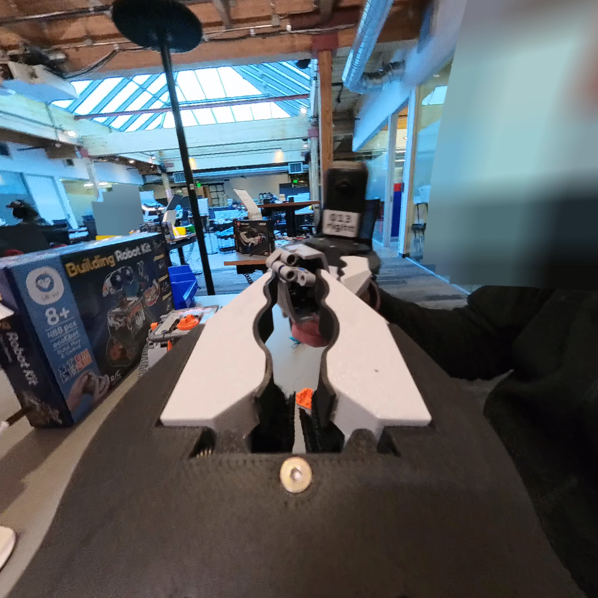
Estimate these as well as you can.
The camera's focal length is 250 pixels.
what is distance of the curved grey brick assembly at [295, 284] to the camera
About 0.149 meters
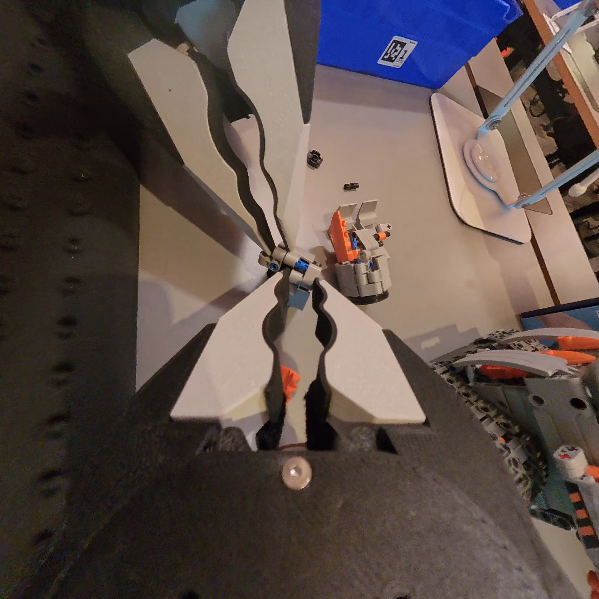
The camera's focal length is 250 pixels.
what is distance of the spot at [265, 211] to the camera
About 0.207 meters
